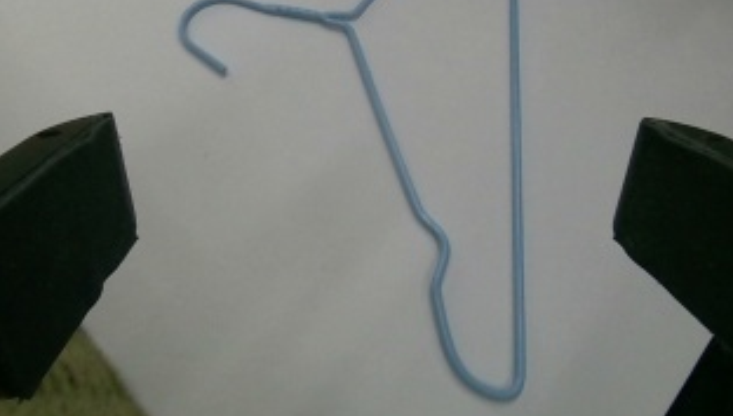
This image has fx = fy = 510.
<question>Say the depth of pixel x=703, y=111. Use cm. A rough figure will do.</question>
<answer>approximately 30 cm</answer>
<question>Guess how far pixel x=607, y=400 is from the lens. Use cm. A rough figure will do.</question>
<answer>approximately 22 cm</answer>
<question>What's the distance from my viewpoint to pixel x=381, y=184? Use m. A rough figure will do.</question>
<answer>approximately 0.26 m</answer>
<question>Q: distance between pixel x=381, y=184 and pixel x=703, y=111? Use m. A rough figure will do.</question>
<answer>approximately 0.20 m</answer>
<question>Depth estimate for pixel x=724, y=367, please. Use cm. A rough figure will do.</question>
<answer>approximately 23 cm</answer>
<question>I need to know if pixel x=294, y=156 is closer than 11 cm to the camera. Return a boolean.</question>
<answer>false</answer>
